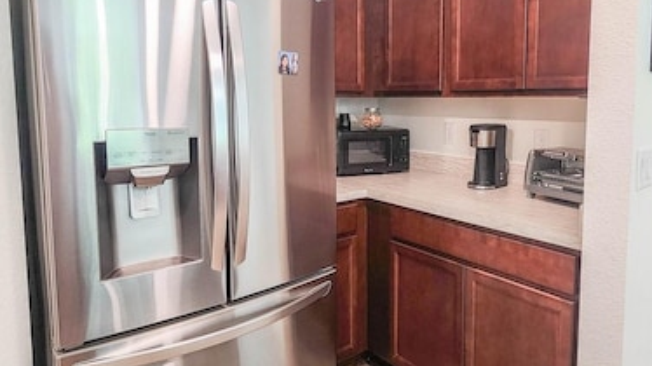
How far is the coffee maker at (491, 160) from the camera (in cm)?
214.6
